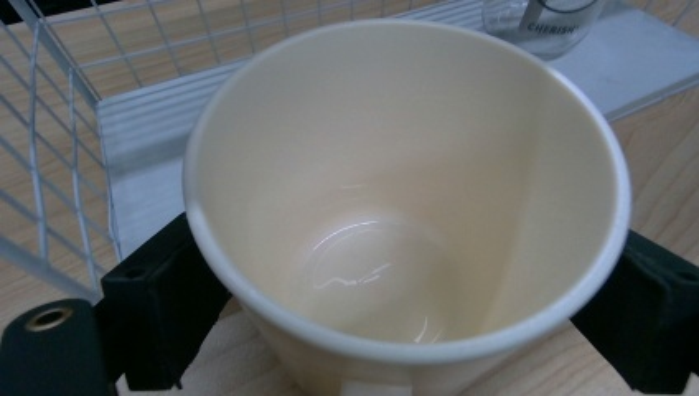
Input: distance from the cup @ x=404, y=188 to the spot at x=272, y=149?
Output: ~58 millimetres
Input: distance the spot at x=121, y=157 and the spot at x=619, y=25
Output: ~354 millimetres
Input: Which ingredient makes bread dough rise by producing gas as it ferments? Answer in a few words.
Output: Yeast
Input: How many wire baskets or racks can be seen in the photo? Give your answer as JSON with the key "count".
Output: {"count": 1}
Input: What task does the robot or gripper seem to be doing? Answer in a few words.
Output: Gripping or picking up a cup
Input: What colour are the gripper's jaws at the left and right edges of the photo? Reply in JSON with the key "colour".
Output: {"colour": "black"}
